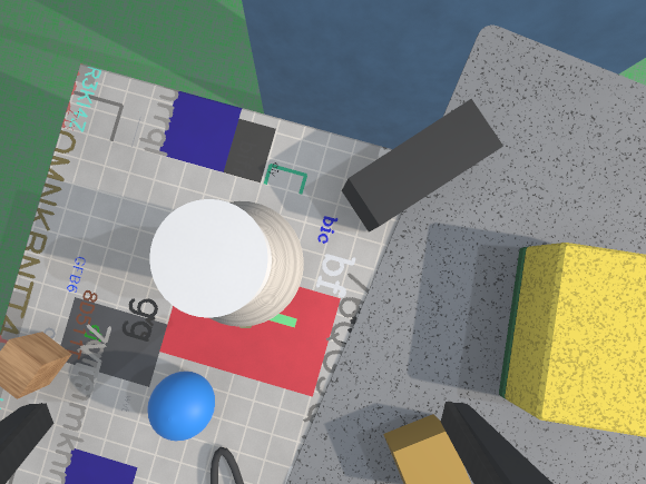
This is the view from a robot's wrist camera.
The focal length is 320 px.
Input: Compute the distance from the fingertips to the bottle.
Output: 4.0 centimeters
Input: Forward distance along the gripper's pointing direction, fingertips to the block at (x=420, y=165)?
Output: 14.8 centimeters
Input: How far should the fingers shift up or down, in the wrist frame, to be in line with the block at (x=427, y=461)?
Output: 12.7 centimeters down
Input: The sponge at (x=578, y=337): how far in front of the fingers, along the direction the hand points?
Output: 9.6 centimeters
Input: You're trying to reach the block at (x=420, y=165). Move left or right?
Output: right
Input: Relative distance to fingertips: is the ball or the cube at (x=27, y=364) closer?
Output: the ball
